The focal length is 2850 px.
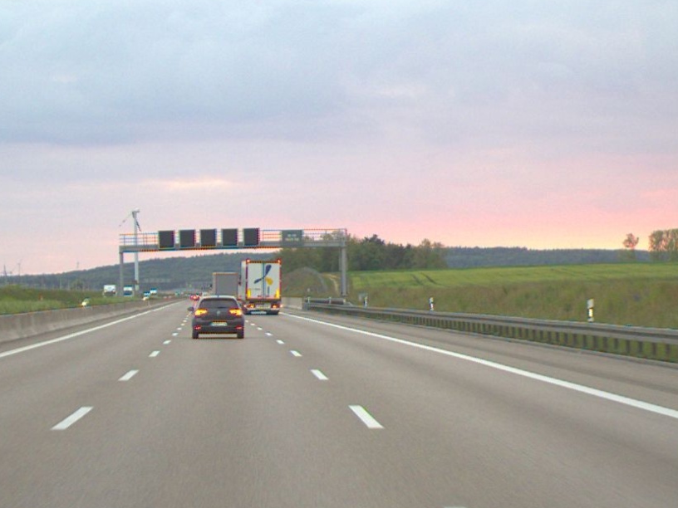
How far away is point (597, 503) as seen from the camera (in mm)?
20341

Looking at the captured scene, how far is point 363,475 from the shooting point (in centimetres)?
2321

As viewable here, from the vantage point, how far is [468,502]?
20101mm

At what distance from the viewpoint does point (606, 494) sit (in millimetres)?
21196

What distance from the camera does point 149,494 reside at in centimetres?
2089

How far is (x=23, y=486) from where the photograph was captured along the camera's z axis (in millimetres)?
21622

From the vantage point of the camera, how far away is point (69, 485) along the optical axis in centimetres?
2171

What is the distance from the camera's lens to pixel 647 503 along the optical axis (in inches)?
797

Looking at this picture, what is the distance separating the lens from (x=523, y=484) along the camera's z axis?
22.1 metres
